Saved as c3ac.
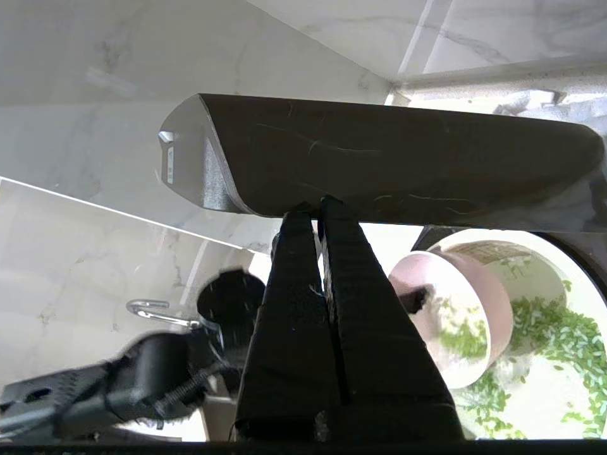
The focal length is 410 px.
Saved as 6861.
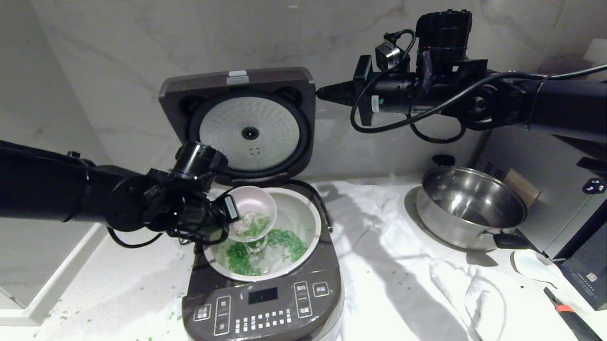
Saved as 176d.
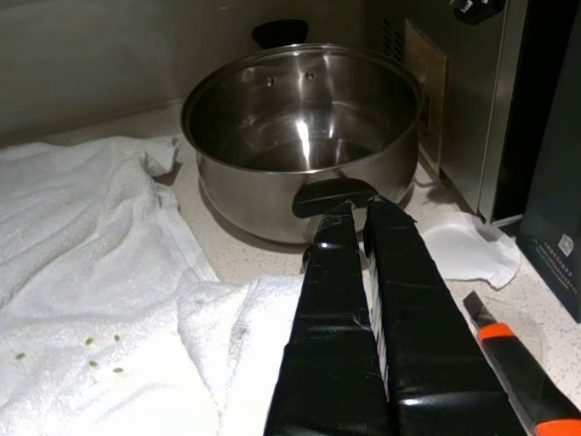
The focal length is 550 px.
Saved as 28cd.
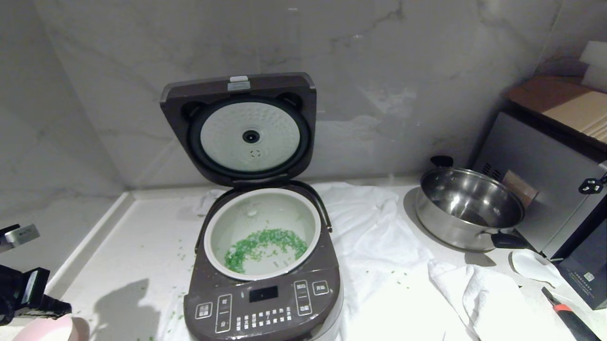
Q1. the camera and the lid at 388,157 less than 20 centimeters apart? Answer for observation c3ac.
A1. yep

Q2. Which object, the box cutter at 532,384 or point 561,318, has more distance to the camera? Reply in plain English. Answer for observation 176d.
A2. Point 561,318 is further.

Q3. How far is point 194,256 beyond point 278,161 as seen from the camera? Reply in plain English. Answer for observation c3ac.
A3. Around 117.5 centimeters, I think.

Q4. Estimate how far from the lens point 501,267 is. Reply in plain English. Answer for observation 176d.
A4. About 52.9 centimeters.

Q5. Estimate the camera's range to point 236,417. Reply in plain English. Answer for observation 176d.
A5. Point 236,417 sits about 39.5 centimeters away.

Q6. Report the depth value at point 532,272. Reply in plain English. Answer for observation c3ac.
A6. It's roughly 39.6 centimeters from the lens.

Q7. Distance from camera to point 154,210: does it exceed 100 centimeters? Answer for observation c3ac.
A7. nope

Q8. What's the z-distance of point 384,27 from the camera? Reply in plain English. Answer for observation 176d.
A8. It's about 70.2 centimeters away.

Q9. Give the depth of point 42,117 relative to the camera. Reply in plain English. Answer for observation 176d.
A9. Close to 74.4 centimeters.

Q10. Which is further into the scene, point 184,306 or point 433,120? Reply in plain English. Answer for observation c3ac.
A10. It would be point 184,306.

